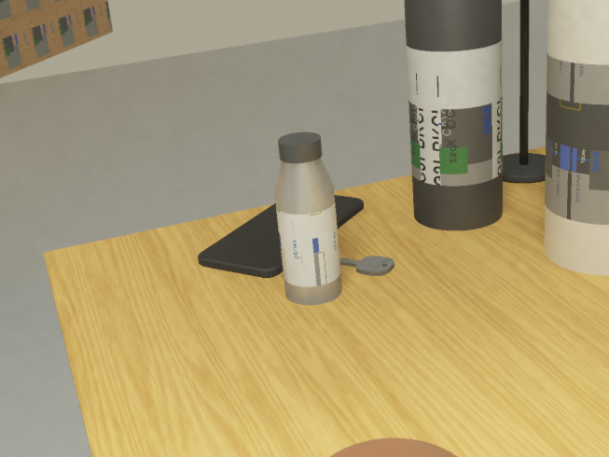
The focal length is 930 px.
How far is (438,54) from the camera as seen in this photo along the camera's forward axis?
715mm

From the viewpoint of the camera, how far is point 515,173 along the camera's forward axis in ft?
2.820

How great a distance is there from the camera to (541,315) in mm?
626

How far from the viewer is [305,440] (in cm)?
51.9

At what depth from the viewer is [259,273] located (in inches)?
28.22

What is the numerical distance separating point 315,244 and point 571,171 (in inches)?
7.42

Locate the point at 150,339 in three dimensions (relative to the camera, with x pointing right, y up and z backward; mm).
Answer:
(-107, -77, -644)

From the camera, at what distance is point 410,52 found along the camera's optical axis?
2.414ft

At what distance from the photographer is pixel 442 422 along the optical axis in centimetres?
52.3

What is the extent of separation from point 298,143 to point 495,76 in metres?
0.193

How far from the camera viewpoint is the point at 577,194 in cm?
65.8

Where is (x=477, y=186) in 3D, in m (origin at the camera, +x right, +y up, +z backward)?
(0.141, 0.034, -0.755)

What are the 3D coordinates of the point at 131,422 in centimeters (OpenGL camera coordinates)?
(-10.3, -11.6, -55.1)

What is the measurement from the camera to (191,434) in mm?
535
